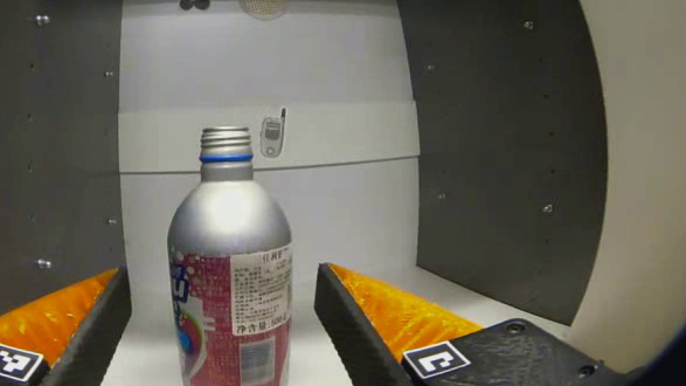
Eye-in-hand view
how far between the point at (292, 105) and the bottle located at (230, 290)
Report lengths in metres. 0.296 metres.
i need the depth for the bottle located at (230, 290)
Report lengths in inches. 6.1 inches.
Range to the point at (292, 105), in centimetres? 40.4 centimetres.
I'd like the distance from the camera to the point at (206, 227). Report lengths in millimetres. 152 millimetres.
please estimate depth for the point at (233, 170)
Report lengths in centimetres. 16.2 centimetres.
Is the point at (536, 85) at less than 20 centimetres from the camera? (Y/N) N.
